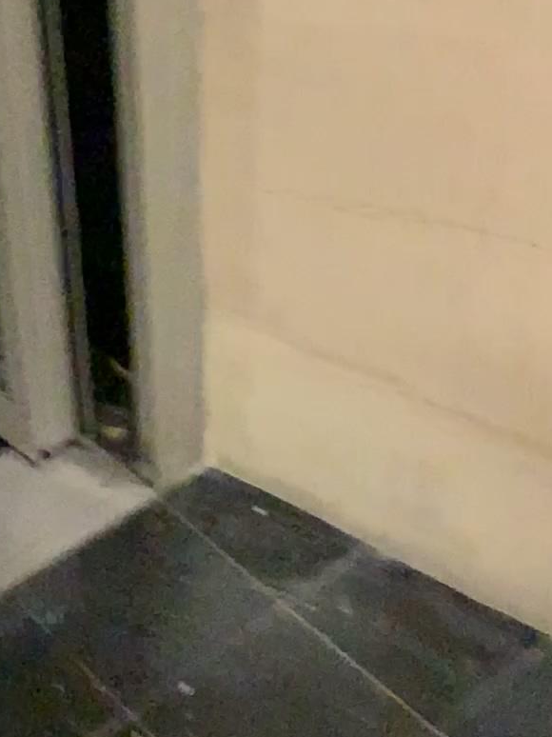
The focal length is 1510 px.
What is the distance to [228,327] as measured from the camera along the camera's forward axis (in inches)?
59.2

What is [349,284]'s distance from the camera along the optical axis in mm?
1394

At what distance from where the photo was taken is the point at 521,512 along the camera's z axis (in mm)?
1448

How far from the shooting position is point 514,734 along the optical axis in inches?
55.7

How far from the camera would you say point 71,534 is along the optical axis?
1598 mm

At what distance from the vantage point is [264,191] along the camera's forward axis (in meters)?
1.39

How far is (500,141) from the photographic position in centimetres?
121

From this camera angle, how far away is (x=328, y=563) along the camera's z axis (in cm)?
157
